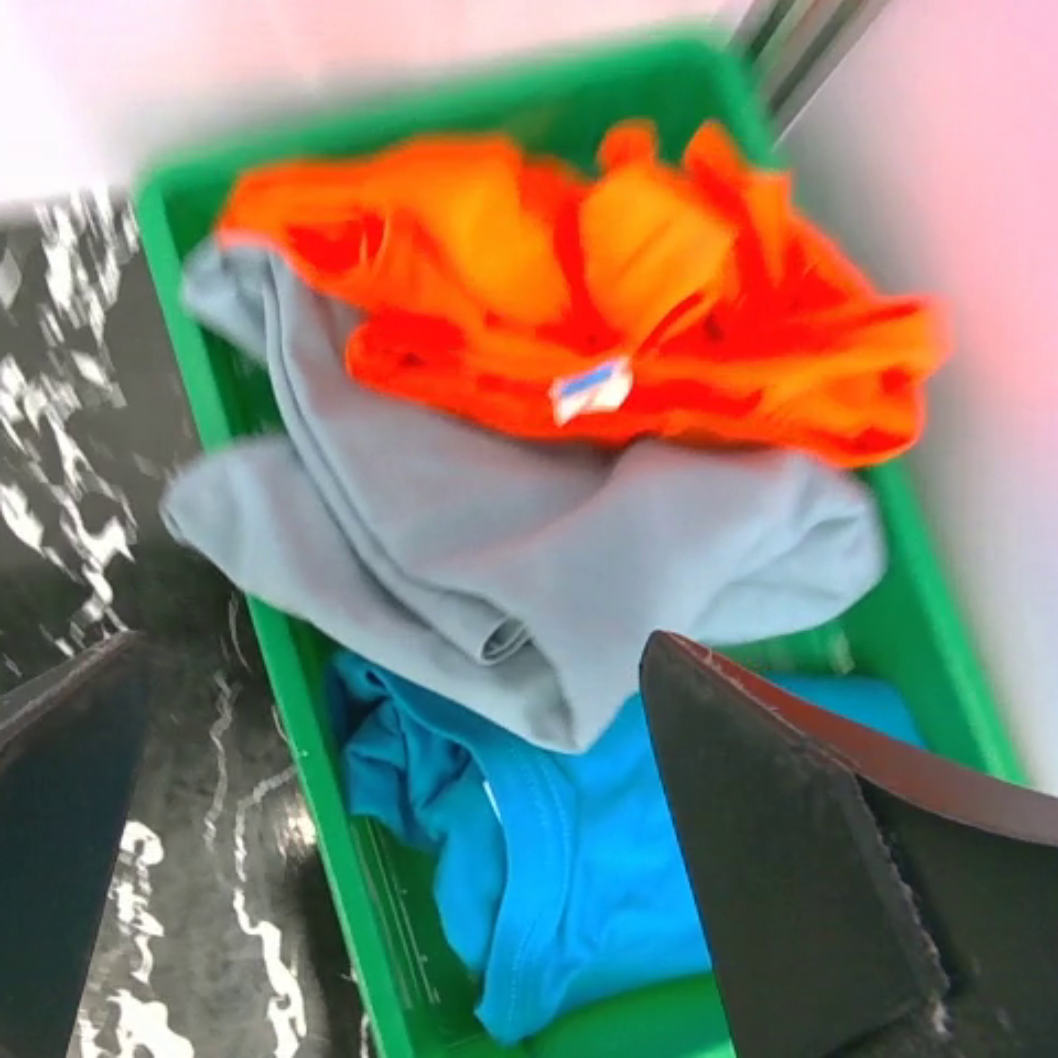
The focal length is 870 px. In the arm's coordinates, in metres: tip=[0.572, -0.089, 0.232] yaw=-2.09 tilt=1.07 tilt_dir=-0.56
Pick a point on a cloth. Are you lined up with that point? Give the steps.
Cloth: pixel (563, 893)
Where the gripper would land, going straight down: (371, 681)
Error right in the picture ≈ 0.068 m
Error up in the picture ≈ -0.075 m
Picture right, in the arm's axes = (cos(yaw), sin(yaw)) = (cos(-2.09), sin(-2.09)) = (-0.496, -0.868)
Picture up, in the arm's axes = (-sin(yaw), cos(yaw)) = (0.868, -0.496)
Move = error right × picture right + error up × picture up = 0.068 × (-0.496, -0.868) + (-0.075) × (0.868, -0.496) = (-0.099, -0.022) m
Goal = tip + move = (0.572, -0.089) + (-0.099, -0.022) = (0.473, -0.111) m
Distance to move = √((-0.099)² + (-0.022)²) = 0.101 m
Lined up (within 0.02 m)? 0.101 ≥ 0.02, so no
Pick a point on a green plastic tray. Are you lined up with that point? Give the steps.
Green plastic tray: pixel (907, 638)
Where the gripper would land, going straight down: (371, 681)
Error right in the picture ≈ 0.204 m
Error up in the picture ≈ 0.014 m
Picture right, in the arm's axes = (cos(yaw), sin(yaw)) = (cos(-2.09), sin(-2.09)) = (-0.496, -0.868)
Picture up, in the arm's axes = (-sin(yaw), cos(yaw)) = (0.868, -0.496)
Move = error right × picture right + error up × picture up = 0.204 × (-0.496, -0.868) + 0.014 × (0.868, -0.496) = (-0.089, -0.184) m
Goal = tip + move = (0.572, -0.089) + (-0.089, -0.184) = (0.483, -0.273) m
Distance to move = √((-0.089)² + (-0.184)²) = 0.204 m
Lined up (within 0.02 m)? 0.204 ≥ 0.02, so no
